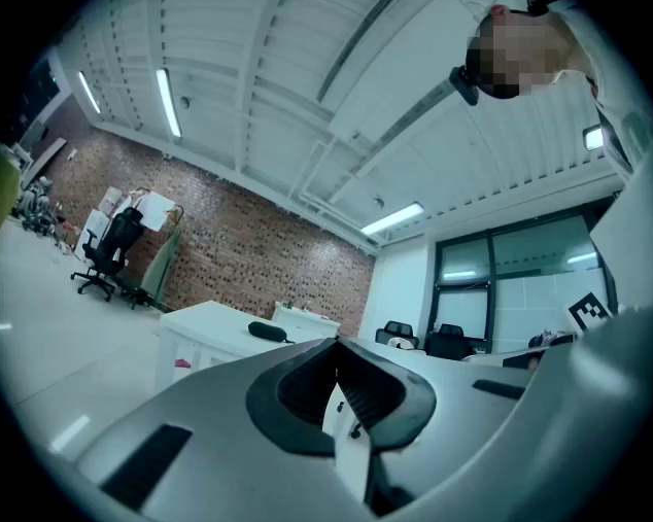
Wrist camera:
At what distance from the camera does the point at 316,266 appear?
Maybe 2.92 m.
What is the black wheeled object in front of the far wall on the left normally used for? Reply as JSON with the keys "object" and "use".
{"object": "office chair", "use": "sitting on, usually at a desk"}
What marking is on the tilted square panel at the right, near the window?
A black and white checkered, marker-like pattern
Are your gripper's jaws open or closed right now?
Unclear from this view
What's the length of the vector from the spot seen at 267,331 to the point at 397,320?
Close to 2.36 m.
